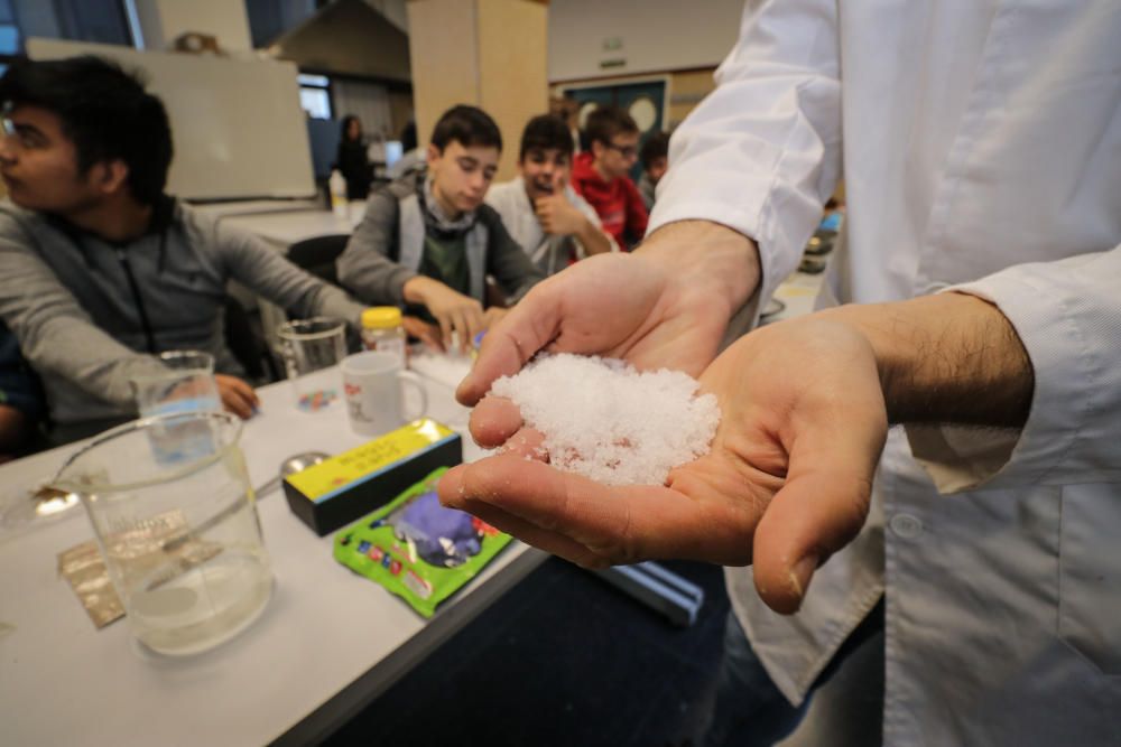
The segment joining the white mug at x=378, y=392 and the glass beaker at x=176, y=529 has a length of 21.1 cm.
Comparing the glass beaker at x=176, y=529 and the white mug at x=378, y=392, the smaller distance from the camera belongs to the glass beaker.
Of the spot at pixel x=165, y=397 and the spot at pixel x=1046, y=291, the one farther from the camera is the spot at pixel x=165, y=397.
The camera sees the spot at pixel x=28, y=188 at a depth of 75.8 cm.
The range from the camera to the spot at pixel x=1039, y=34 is 40.4 cm.
